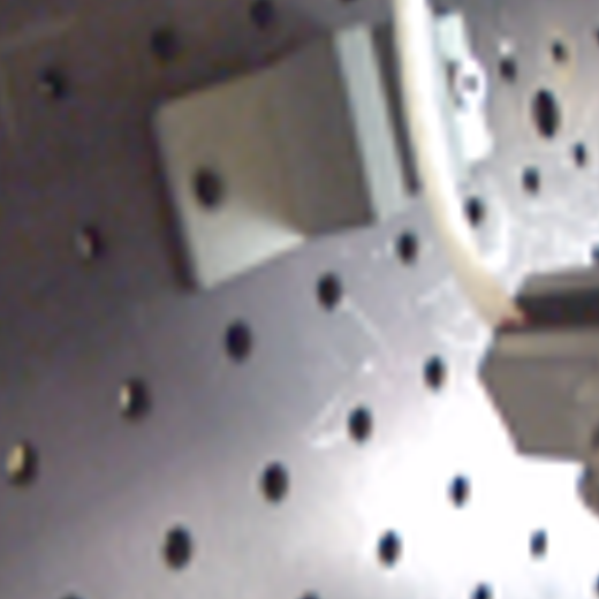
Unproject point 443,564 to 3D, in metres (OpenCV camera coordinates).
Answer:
(0.037, 0.051, 0.197)

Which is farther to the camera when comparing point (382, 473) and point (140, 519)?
point (382, 473)

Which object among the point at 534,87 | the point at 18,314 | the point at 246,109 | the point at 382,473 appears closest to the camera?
the point at 18,314

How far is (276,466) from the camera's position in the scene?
0.580 ft

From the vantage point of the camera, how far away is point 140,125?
158mm

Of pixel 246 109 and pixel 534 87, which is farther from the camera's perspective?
pixel 534 87

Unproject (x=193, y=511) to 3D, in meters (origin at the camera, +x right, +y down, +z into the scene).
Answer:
(-0.022, 0.033, 0.161)

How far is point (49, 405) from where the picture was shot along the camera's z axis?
0.146 meters

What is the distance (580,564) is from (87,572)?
0.494 feet

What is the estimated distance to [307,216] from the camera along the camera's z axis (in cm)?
17.0

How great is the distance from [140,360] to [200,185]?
34 millimetres

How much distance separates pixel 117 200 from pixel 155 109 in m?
0.016

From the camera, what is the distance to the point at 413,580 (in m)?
0.191

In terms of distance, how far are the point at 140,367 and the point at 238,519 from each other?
3.3cm

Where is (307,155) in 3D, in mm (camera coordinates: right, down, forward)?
(2, -22, 165)

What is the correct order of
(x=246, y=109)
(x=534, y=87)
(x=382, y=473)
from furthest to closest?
(x=534, y=87) → (x=382, y=473) → (x=246, y=109)

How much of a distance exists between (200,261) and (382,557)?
75 mm

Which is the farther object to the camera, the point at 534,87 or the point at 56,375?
the point at 534,87

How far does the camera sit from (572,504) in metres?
0.225

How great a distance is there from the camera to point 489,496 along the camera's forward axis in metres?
0.206

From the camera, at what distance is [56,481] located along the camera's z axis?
0.146 metres

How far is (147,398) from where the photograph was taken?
0.159 metres
